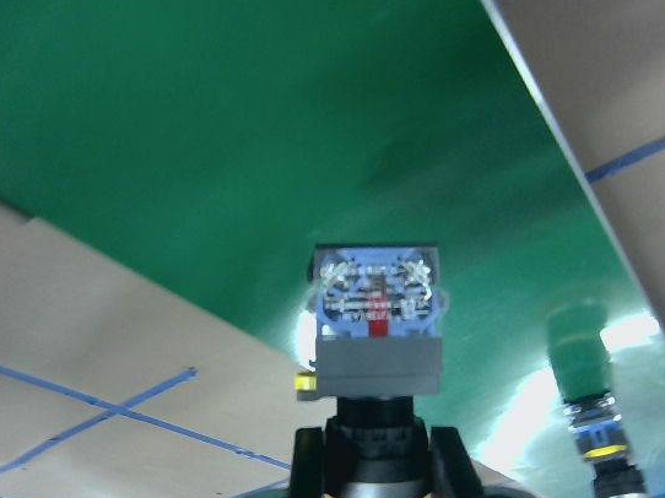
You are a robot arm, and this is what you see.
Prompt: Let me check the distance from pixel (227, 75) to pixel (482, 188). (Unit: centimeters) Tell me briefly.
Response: Pixel (227, 75) and pixel (482, 188) are 9.6 cm apart.

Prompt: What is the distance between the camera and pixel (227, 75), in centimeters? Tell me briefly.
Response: From where the picture was taken, pixel (227, 75) is about 15.6 cm away.

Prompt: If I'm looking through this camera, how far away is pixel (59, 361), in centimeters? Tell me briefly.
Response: Pixel (59, 361) appears at a camera distance of 38.8 cm.

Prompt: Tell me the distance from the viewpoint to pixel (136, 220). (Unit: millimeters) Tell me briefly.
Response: Pixel (136, 220) has a depth from the camera of 192 mm.

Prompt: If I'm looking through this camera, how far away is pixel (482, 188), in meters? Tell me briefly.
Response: In camera coordinates, pixel (482, 188) has a depth of 0.200 m.

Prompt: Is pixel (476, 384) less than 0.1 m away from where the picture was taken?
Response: no

